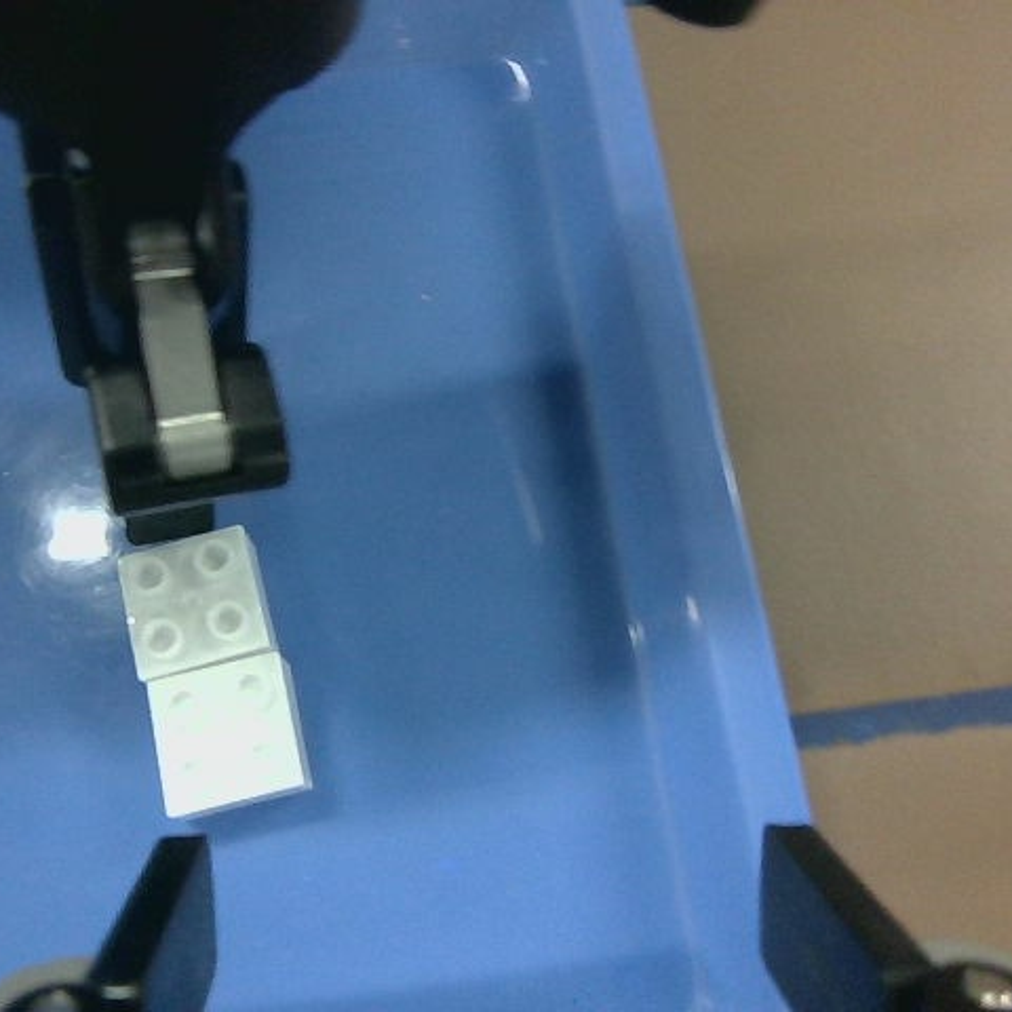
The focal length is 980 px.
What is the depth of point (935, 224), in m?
0.29
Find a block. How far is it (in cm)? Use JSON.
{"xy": [197, 606], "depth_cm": 23.2}
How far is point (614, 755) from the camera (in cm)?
23.9
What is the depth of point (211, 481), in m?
0.15
